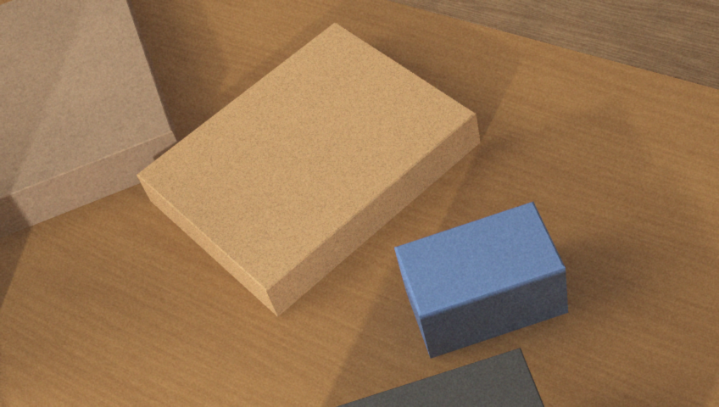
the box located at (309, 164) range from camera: 68.8 centimetres
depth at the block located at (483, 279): 59.2 centimetres
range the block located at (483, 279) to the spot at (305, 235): 11.8 centimetres
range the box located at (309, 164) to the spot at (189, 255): 9.5 centimetres
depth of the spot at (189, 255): 69.9 centimetres
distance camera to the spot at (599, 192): 67.2 centimetres
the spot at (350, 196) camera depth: 66.6 centimetres
